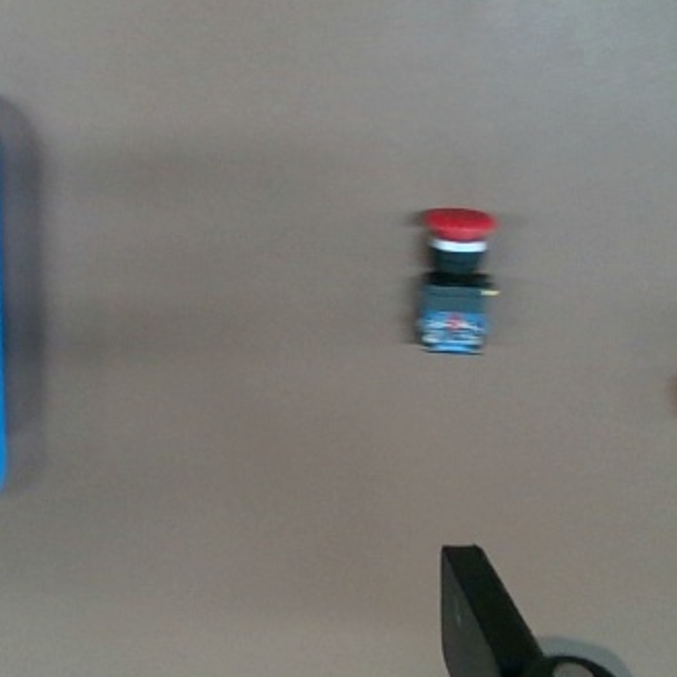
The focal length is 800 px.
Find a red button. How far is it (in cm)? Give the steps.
Position in the image: (457, 226)
Endpoints: (428, 226), (496, 226)
Size in the image = 496 - 428 = 68 px
Actual size ≈ 3.7 cm
Distance = focal length × actual size / size in the image = 800 × 3.7 / 68 = 43.5 cm
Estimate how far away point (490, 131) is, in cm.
44.5
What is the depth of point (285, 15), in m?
0.444
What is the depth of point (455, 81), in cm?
44.1
